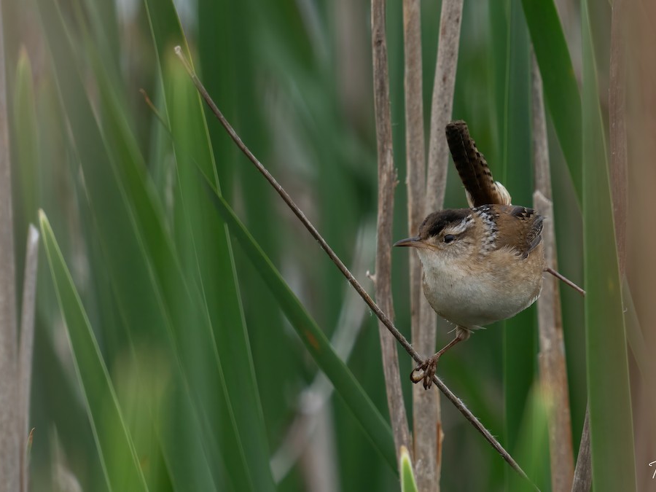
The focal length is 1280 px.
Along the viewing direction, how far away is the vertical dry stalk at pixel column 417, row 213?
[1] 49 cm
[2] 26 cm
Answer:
1
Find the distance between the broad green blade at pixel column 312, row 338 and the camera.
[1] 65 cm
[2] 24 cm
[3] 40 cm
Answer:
3
